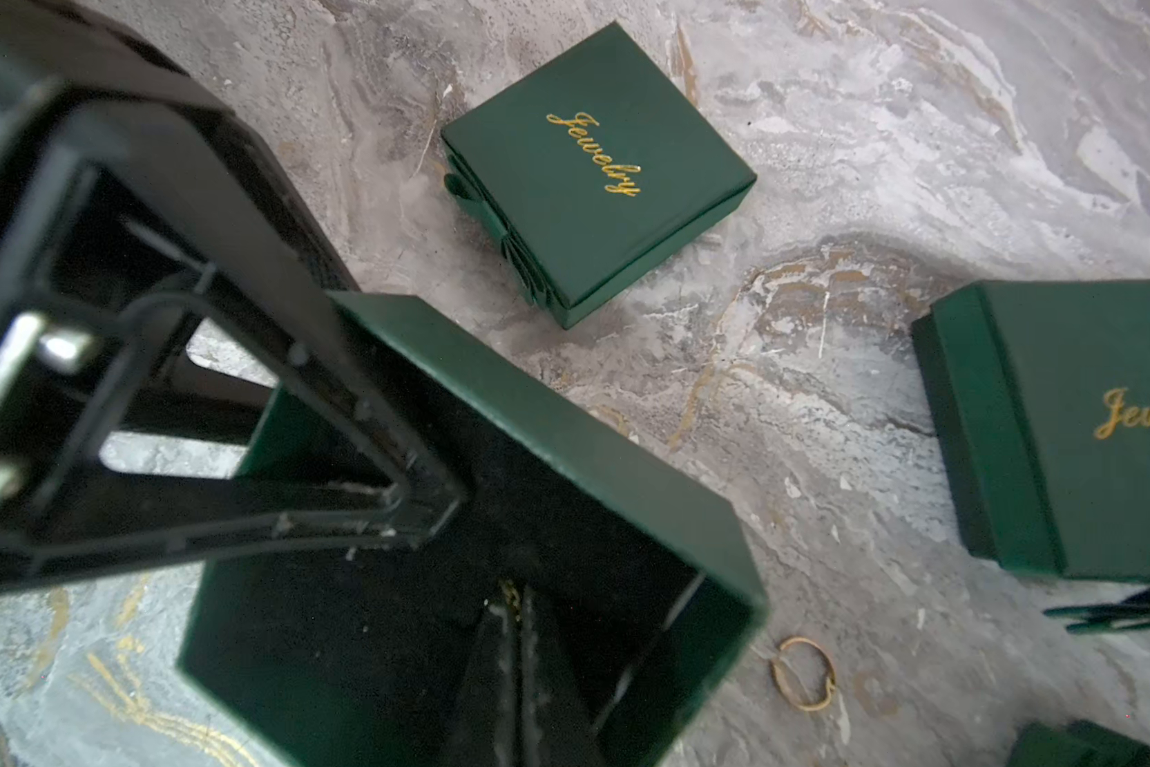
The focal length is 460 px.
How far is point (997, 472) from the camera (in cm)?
14.9
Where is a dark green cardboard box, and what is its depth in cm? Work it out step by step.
Location: (593, 175)
Opposite edges: (492, 238), (686, 99)
Apparent size = sqrt((686 - 492)^2 + (238 - 99)^2) = 239 px
Real size: about 9.0 cm
Depth = focal length * real size / apparent size = 460 * 9.0 / 239 = 17.3 cm
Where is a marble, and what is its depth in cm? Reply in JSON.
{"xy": [961, 103], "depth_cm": 21.5}
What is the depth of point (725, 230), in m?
0.202
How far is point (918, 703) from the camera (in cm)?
15.4
